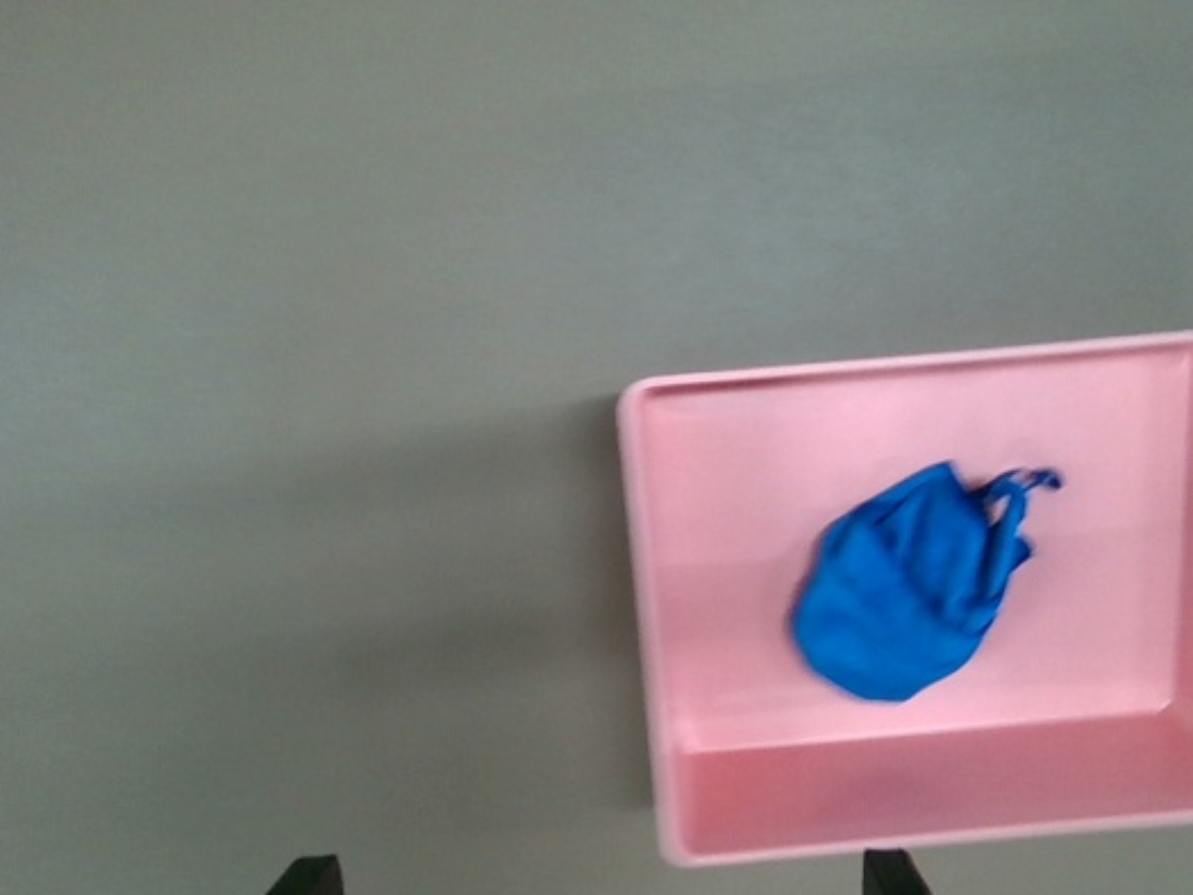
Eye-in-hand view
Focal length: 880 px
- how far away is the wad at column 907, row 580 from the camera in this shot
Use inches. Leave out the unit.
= 19.0
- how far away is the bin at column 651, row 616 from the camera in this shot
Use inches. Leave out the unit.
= 16.6
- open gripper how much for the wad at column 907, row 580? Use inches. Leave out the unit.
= 3.8
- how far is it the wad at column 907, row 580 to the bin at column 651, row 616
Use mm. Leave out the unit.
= 155
